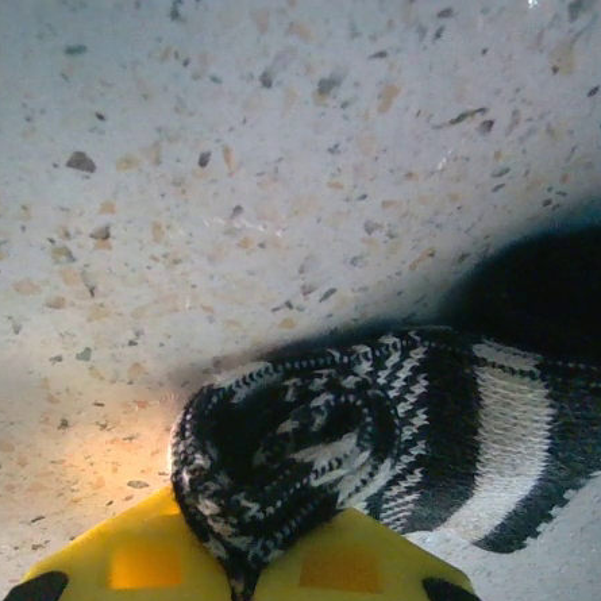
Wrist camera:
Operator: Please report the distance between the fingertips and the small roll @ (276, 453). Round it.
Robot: 2 cm
